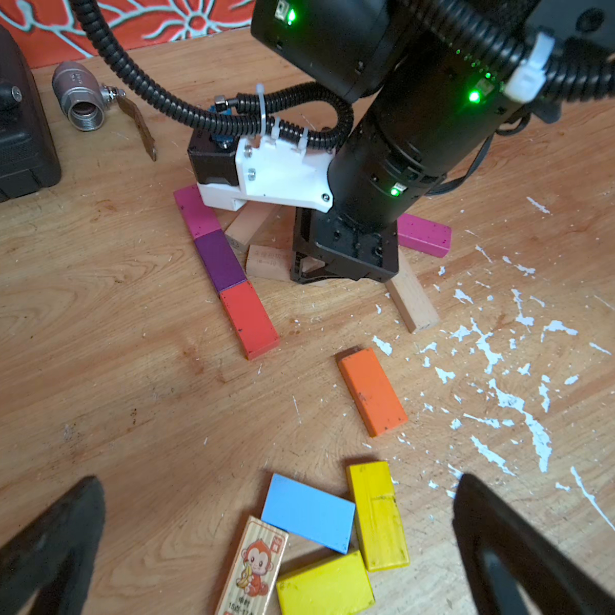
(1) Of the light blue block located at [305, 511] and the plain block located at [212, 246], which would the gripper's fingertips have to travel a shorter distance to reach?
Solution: the light blue block
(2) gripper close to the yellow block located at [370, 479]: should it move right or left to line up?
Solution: right
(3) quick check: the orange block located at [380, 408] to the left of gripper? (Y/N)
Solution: N
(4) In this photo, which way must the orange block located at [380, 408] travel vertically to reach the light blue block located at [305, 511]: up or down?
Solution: down
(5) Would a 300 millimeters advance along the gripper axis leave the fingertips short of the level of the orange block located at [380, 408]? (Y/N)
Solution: N
